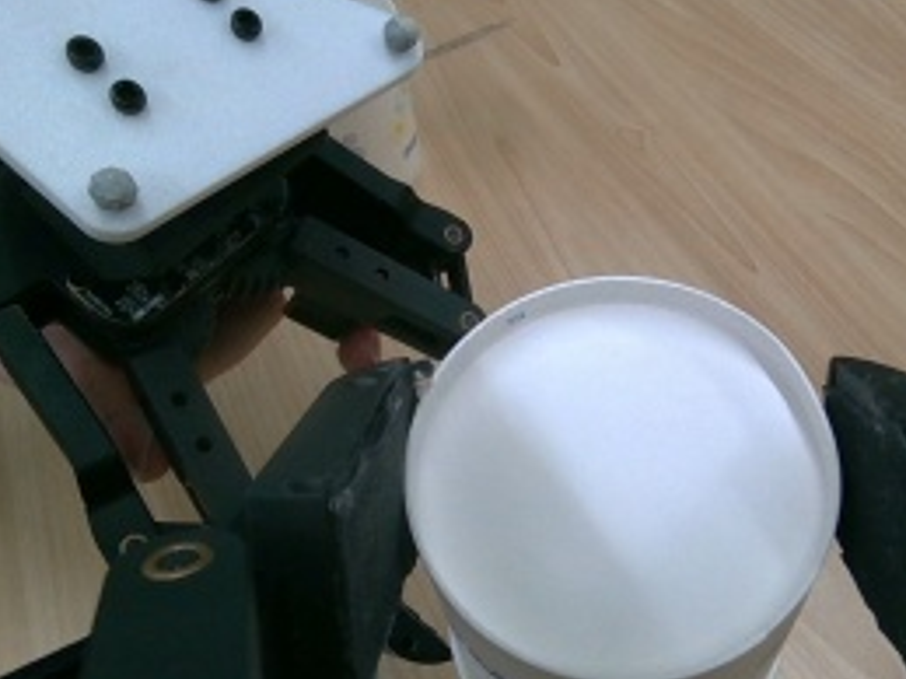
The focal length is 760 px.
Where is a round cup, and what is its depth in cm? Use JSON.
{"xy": [624, 453], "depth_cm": 9.1}
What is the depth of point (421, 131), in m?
0.41
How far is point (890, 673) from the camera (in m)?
0.25
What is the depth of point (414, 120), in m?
0.41
